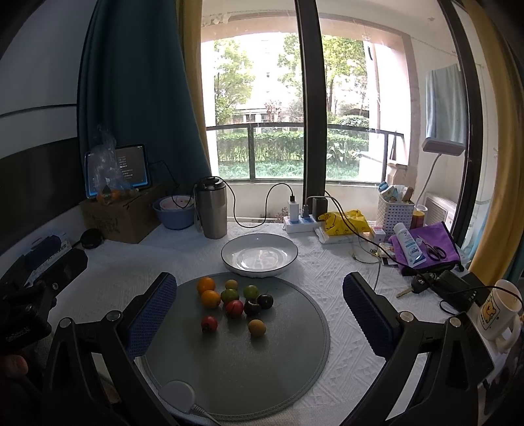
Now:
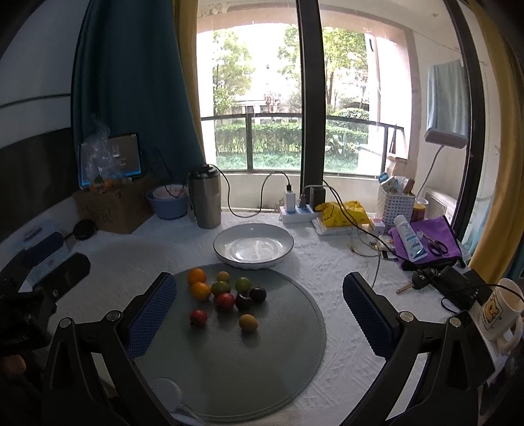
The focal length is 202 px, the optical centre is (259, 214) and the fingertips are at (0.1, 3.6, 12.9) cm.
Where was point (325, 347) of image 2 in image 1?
[329, 348]
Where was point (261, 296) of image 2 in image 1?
[268, 303]
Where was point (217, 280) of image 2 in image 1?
[226, 287]
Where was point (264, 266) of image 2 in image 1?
[269, 274]
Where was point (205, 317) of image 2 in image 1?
[216, 323]
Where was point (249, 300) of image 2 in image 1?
[257, 306]
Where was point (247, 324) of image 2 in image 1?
[256, 329]
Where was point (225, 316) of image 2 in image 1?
[234, 322]
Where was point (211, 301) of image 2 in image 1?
[221, 308]
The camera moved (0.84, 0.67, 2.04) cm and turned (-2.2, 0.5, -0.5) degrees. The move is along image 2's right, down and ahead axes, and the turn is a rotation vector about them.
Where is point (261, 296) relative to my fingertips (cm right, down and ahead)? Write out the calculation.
Same point in image 1: (268, 303)
Lens distortion: small
Without the rotation = (268, 303) rotated by (2.2, -0.5, 0.5) degrees = (265, 294)
Parallax in x = 265 − 261 = 4 px, too small to triangulate
Depth by eye ≈ 31.0 cm
Right of the camera ≈ 0.4 cm
Down from the camera ≈ 13.4 cm
Offset = (right, down, depth) − fingertips = (0.4, 13.4, 31.0) − (0.1, 3.6, 12.9) = (0.3, 9.8, 18.1) cm
If I closed now, would that point be between the fingertips? no
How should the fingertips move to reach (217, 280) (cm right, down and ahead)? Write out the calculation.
Same point in image 1: (226, 287)
Lens distortion: small
Without the rotation = (226, 287) rotated by (2.2, -0.5, 0.5) degrees = (224, 278)
Parallax in x = 224 − 217 = 7 px, too small to triangulate
Depth by eye ≈ 35.4 cm
Right of the camera ≈ -7.6 cm
Down from the camera ≈ 12.1 cm
Offset = (right, down, depth) − fingertips = (-7.6, 12.1, 35.4) − (0.1, 3.6, 12.9) = (-7.7, 8.5, 22.5) cm
If I closed now, would that point be between the fingertips? no
